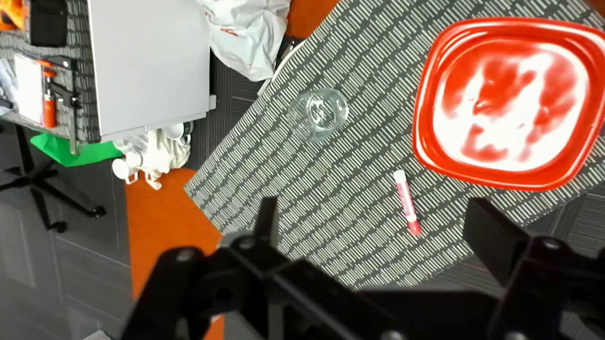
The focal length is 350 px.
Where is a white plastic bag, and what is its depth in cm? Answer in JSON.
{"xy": [246, 21], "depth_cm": 101.6}
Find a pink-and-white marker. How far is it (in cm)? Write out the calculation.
Pixel: (400, 174)
Edges: (397, 170), (417, 235)
Span in the image = sqrt((417 - 397)^2 + (235 - 170)^2) = 68 px
Physical span: about 12.5 cm
Depth = focal length * physical span / span in the image = 350 * 12.5 / 68 = 64.3 cm
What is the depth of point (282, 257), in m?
0.107
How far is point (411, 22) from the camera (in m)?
0.526
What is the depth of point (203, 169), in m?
0.756
